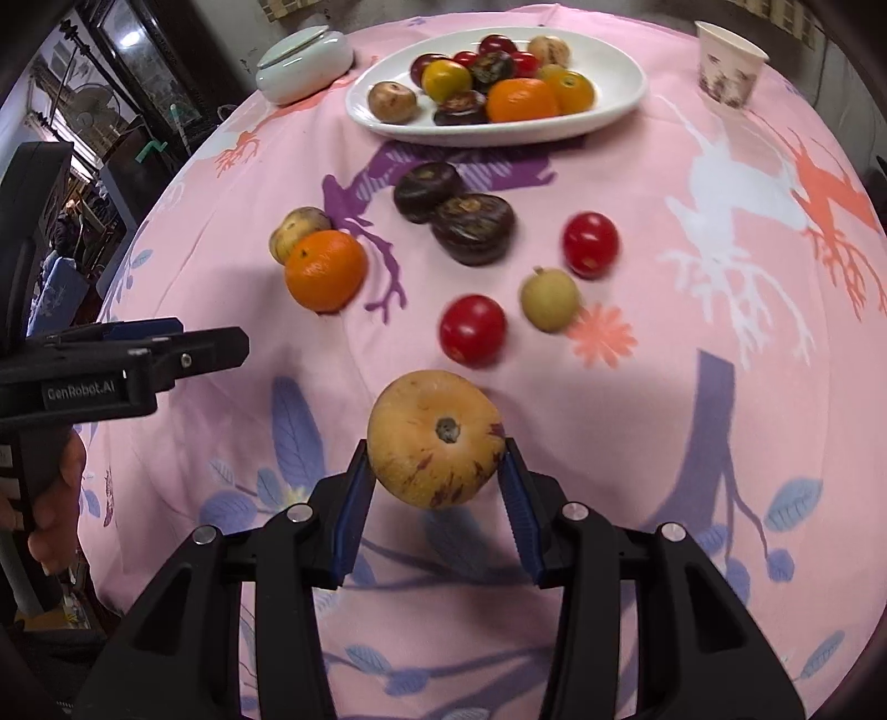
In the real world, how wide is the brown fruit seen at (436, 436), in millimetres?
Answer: Around 45 millimetres across.
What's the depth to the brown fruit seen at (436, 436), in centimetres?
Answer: It's roughly 10.2 centimetres from the lens.
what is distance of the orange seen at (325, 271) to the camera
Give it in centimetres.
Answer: Somewhere near 15.8 centimetres.
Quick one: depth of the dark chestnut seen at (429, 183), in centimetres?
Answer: Its depth is about 17.2 centimetres.
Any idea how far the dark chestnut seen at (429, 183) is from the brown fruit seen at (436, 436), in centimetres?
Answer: Close to 14.1 centimetres.
